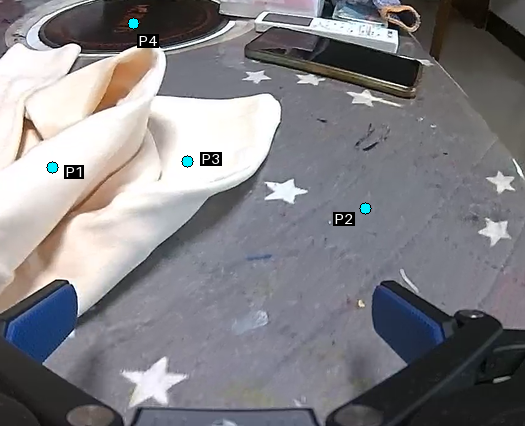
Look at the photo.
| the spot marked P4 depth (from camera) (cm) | 48.6 |
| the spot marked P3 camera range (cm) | 26.9 |
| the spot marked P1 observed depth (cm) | 17.1 |
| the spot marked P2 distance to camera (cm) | 25.7 |
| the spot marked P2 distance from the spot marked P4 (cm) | 38.1 |
